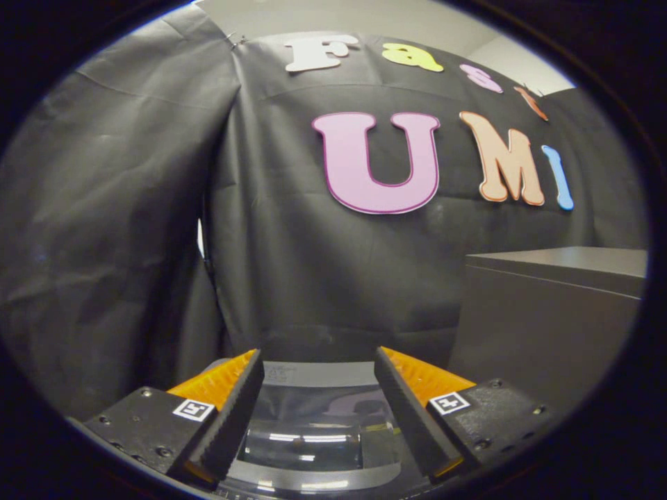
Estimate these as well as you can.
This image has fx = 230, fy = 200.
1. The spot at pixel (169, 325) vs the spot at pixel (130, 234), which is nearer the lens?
The spot at pixel (130, 234).
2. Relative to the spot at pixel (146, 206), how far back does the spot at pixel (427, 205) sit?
19.9 centimeters.
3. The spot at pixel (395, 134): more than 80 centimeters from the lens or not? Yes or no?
No.
